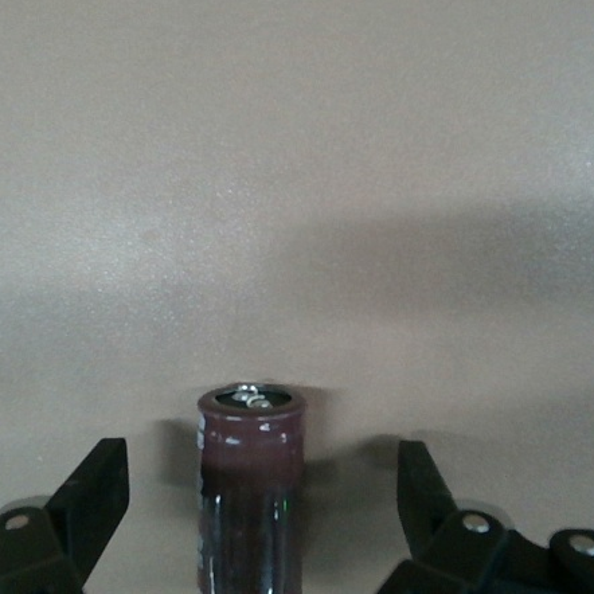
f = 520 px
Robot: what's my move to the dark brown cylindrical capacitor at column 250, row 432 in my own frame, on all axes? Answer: The dark brown cylindrical capacitor is 0.1cm to the left, 2.6cm up and 3.0cm back.
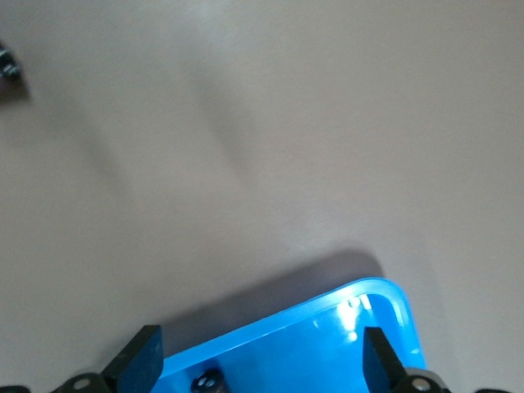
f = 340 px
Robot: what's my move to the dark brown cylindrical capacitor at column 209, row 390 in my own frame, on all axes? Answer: The dark brown cylindrical capacitor at column 209, row 390 is 5.1cm to the left, 9.1cm down and 10.7cm forward.
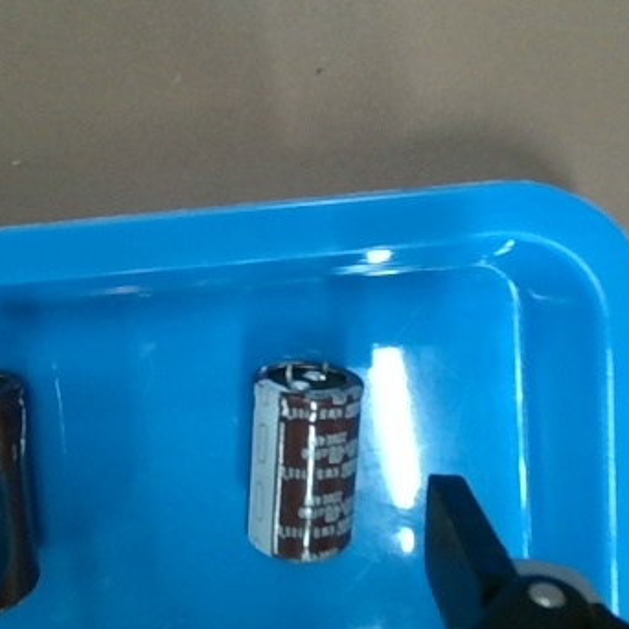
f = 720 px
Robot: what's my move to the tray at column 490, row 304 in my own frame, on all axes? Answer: The tray is 7.6cm to the right, 4.1cm up and 4.4cm forward.
